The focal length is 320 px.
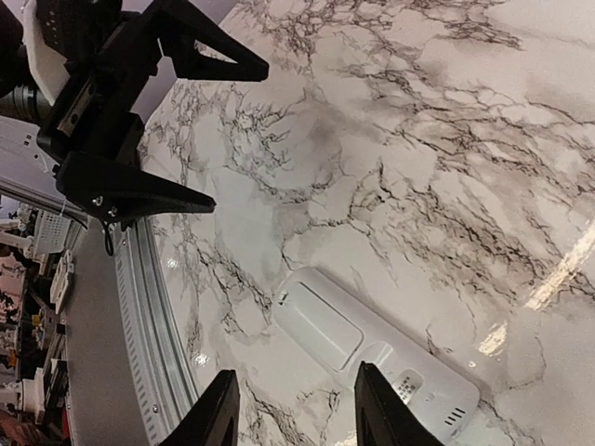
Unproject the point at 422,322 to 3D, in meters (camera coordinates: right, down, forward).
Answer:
(0.073, 0.056, 0.160)

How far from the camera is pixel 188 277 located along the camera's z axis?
1.054 ft

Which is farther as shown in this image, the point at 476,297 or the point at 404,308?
the point at 404,308

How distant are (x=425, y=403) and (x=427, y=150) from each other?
0.148 meters

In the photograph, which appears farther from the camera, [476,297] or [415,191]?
[415,191]

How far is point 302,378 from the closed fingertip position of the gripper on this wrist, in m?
0.117

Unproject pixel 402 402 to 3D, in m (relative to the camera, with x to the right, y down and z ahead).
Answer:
(0.029, 0.048, 0.071)

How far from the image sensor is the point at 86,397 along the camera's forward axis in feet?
1.474

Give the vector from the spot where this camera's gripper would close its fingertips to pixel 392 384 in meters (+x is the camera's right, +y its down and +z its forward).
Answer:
(0.048, 0.029, 0.044)

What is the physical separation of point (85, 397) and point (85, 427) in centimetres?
6.6

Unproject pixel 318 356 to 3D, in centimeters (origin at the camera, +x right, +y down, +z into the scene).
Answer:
(1.6, 7.9, 17.5)

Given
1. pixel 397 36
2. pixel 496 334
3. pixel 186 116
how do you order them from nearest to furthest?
pixel 496 334
pixel 397 36
pixel 186 116

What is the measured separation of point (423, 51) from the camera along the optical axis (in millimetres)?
211

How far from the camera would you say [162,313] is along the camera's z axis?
33.6 cm

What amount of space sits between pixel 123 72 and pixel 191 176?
0.782ft

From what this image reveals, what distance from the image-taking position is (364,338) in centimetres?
15.8

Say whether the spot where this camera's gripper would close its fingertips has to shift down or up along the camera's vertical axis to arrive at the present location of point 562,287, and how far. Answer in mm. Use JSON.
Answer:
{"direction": "up", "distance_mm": 18}

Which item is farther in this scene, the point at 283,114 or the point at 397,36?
the point at 283,114

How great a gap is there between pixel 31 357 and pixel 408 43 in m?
3.298

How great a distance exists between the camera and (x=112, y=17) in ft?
0.388

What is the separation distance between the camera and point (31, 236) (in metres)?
1.031

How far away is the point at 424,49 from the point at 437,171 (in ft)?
0.357

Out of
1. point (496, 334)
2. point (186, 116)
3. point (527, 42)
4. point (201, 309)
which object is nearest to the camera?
point (496, 334)

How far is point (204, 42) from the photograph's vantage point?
0.562ft

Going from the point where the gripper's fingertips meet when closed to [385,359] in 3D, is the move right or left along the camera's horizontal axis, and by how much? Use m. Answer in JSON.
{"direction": "right", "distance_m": 0.046}

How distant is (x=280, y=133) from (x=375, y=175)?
0.117 m

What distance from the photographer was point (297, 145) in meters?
0.272
